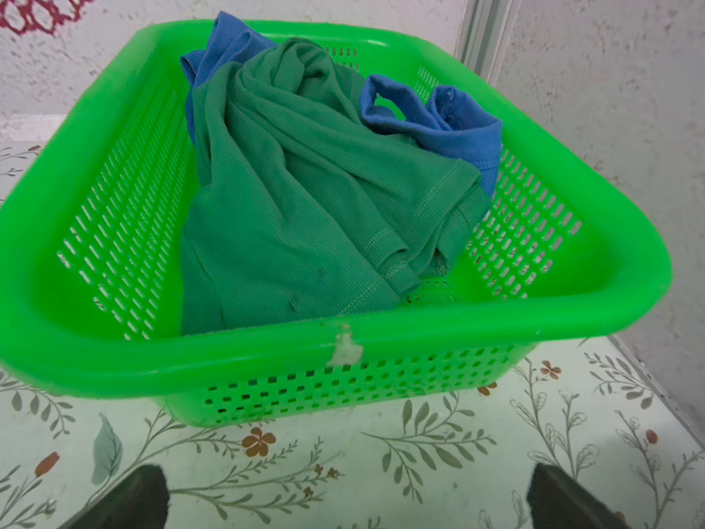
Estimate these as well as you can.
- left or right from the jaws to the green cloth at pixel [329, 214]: left
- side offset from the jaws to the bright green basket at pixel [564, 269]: right: 11.2 cm
